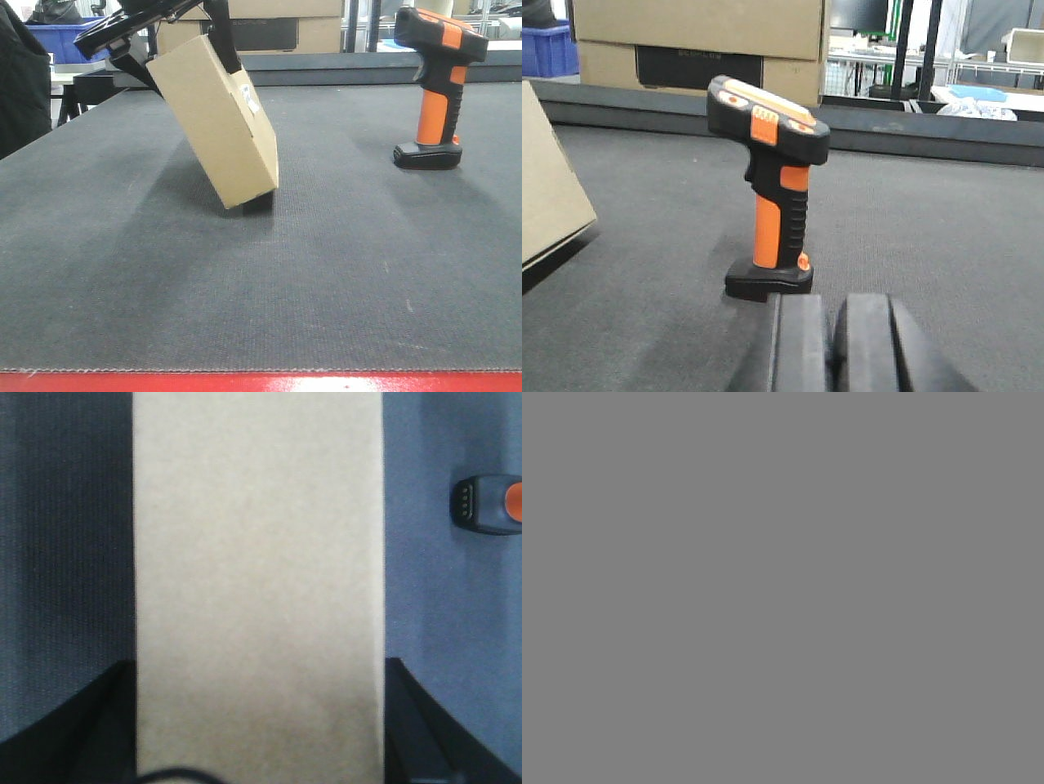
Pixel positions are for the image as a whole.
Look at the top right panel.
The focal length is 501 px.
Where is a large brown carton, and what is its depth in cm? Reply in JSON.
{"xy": [696, 27], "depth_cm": 94.8}
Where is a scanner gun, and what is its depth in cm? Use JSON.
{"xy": [771, 191], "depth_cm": 42.1}
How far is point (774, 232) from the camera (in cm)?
43.3
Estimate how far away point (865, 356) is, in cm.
9.3
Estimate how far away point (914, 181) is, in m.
0.815
